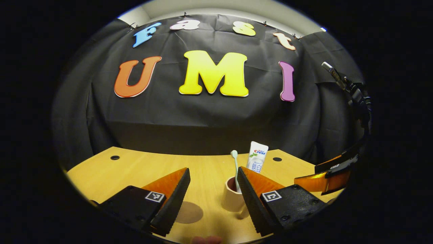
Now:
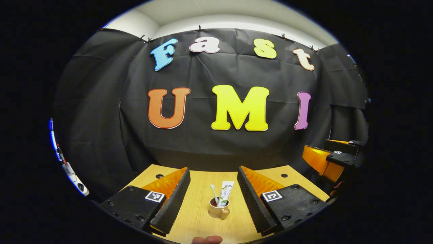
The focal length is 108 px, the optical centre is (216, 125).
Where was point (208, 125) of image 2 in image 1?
[176, 90]
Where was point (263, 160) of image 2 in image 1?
[246, 137]
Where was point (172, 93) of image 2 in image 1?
[142, 62]
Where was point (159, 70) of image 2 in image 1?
[136, 47]
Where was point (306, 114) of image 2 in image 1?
[291, 86]
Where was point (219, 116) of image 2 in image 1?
[188, 78]
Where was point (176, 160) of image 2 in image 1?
[138, 137]
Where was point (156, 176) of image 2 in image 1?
[111, 158]
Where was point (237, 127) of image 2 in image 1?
[210, 91]
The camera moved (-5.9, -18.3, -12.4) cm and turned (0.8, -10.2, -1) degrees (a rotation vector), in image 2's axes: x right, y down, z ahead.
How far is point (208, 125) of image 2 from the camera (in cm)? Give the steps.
Match in image 1: (176, 90)
Lens distortion: too large to triangulate
Depth by eye ≈ 61.2 cm
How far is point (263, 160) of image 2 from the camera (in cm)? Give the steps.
Match in image 1: (246, 137)
Lens distortion: too large to triangulate
Depth by eye ≈ 64.2 cm
